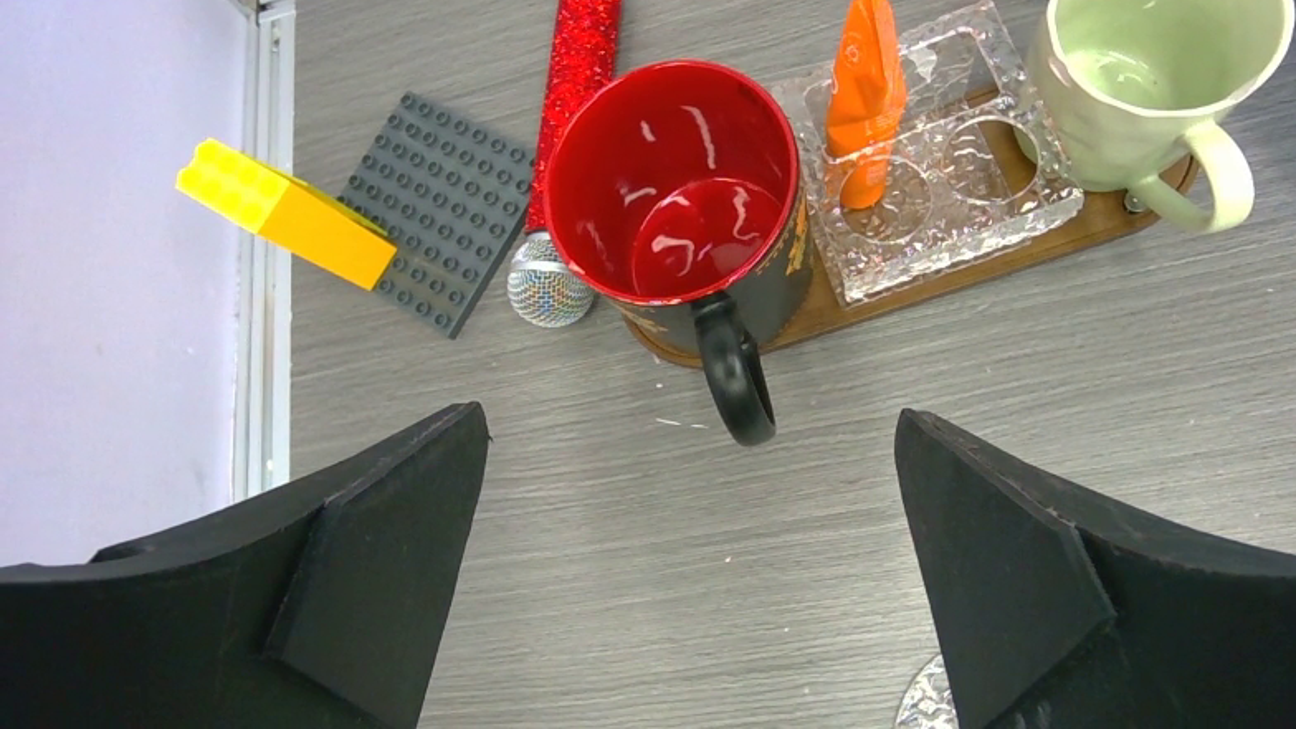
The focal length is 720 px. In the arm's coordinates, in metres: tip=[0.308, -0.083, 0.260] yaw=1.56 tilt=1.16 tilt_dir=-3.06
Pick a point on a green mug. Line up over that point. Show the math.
Green mug: at (1161, 43)
Where the gripper would land: (785, 493)
Offset right in the picture ~ 0.190 m
Offset up in the picture ~ 0.203 m
Picture right, in the arm's axes = (cos(yaw), sin(yaw)) = (cos(1.56), sin(1.56)) = (0.011, 1.000)
Picture up, in the arm's axes = (-sin(yaw), cos(yaw)) = (-1.000, 0.011)
Move = offset right * picture right + offset up * picture up = 0.190 * (0.011, 1.000) + 0.203 * (-1.000, 0.011) = (-0.201, 0.192) m
Goal = tip + move = (0.308, -0.083) + (-0.201, 0.192) = (0.107, 0.109) m
Length of the move = sqrt((-0.201)**2 + 0.192**2) = 0.278 m
Lined up before the move (within 0.02 m)? 0.278 >= 0.02, so no
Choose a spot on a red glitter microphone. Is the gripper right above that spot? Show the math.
Red glitter microphone: at (552, 298)
Where the gripper would land: (785, 493)
Offset right in the picture ~ -0.120 m
Offset up in the picture ~ 0.103 m
Picture right, in the arm's axes = (cos(yaw), sin(yaw)) = (cos(1.56), sin(1.56)) = (0.011, 1.000)
Picture up, in the arm's axes = (-sin(yaw), cos(yaw)) = (-1.000, 0.011)
Move = offset right * picture right + offset up * picture up = -0.120 * (0.011, 1.000) + 0.103 * (-1.000, 0.011) = (-0.104, -0.119) m
Goal = tip + move = (0.308, -0.083) + (-0.104, -0.119) = (0.204, -0.202) m
Length of the move = sqrt((-0.104)**2 + (-0.119)**2) = 0.158 m
Lined up (within 0.02 m)? 0.158 >= 0.02, so no
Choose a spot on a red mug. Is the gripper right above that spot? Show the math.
Red mug: at (673, 204)
Where the gripper would land: (785, 493)
Offset right in the picture ~ -0.052 m
Offset up in the picture ~ 0.149 m
Picture right, in the arm's axes = (cos(yaw), sin(yaw)) = (cos(1.56), sin(1.56)) = (0.011, 1.000)
Picture up, in the arm's axes = (-sin(yaw), cos(yaw)) = (-1.000, 0.011)
Move = offset right * picture right + offset up * picture up = -0.052 * (0.011, 1.000) + 0.149 * (-1.000, 0.011) = (-0.150, -0.050) m
Goal = tip + move = (0.308, -0.083) + (-0.150, -0.050) = (0.158, -0.133) m
Length of the move = sqrt((-0.150)**2 + (-0.050)**2) = 0.158 m
Lined up (within 0.02 m)? 0.158 >= 0.02, so no
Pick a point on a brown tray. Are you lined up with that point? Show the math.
Brown tray: at (1101, 223)
Where the gripper would land: (785, 493)
Offset right in the picture ~ 0.164 m
Offset up in the picture ~ 0.128 m
Picture right, in the arm's axes = (cos(yaw), sin(yaw)) = (cos(1.56), sin(1.56)) = (0.011, 1.000)
Picture up, in the arm's axes = (-sin(yaw), cos(yaw)) = (-1.000, 0.011)
Move = offset right * picture right + offset up * picture up = 0.164 * (0.011, 1.000) + 0.128 * (-1.000, 0.011) = (-0.126, 0.165) m
Goal = tip + move = (0.308, -0.083) + (-0.126, 0.165) = (0.182, 0.082) m
Length of the move = sqrt((-0.126)**2 + 0.165**2) = 0.208 m
Lined up (within 0.02 m)? 0.208 >= 0.02, so no
